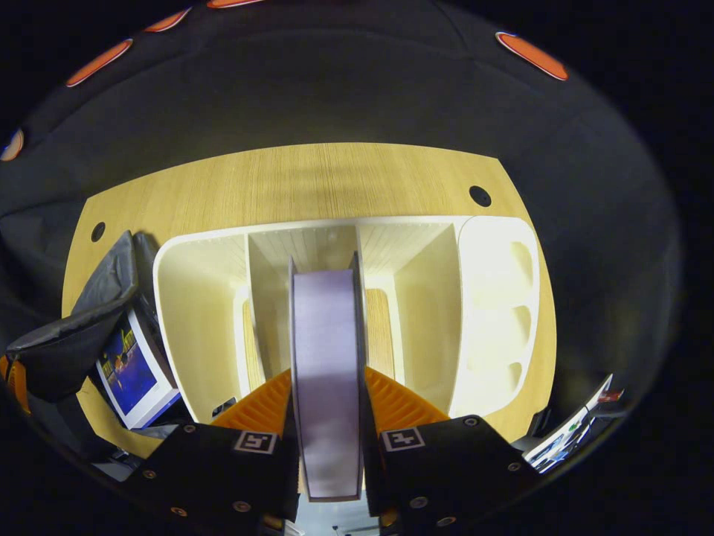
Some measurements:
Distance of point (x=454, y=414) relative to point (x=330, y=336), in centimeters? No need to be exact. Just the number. 16
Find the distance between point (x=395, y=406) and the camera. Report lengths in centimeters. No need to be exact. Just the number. 10
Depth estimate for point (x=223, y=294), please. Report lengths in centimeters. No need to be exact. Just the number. 28
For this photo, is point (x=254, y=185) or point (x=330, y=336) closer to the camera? point (x=330, y=336)
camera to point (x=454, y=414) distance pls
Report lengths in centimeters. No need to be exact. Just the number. 18
